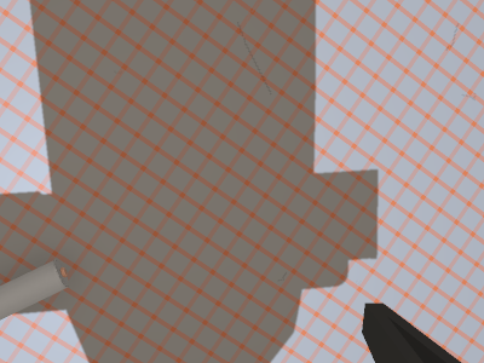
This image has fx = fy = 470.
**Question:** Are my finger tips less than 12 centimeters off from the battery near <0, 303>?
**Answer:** yep

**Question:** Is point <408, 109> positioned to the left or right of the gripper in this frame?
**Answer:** right

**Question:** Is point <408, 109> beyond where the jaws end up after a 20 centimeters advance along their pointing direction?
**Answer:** nope

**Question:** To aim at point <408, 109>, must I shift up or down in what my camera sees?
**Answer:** up

